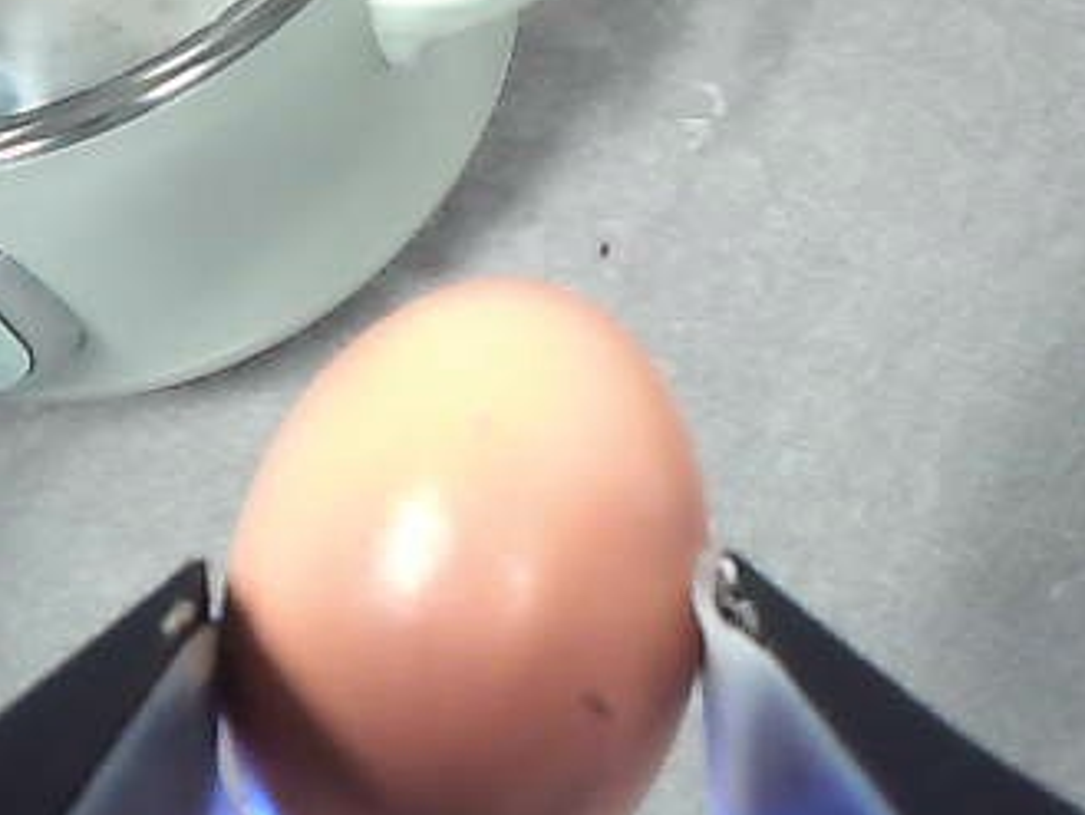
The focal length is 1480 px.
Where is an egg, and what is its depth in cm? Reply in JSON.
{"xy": [463, 645], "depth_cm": 11.1}
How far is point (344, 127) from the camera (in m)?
0.337
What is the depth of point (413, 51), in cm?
33.0
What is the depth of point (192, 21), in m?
0.427
